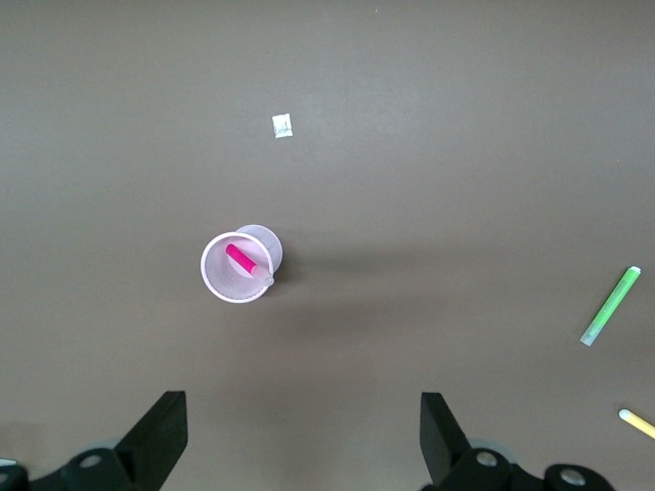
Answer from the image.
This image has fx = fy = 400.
On which side, left or right, of the fingers is the pink marker @ (243, 259)?

left

how far in front of the tool tip is the small white scrap @ (284, 125), along the approach

40.0 centimeters

how much do we shift the wrist sideways to center the fingers on the small white scrap @ (284, 125)

5.5 centimeters to the left

What's the remaining forward stroke to the pink marker @ (243, 259)?

37.8 centimeters

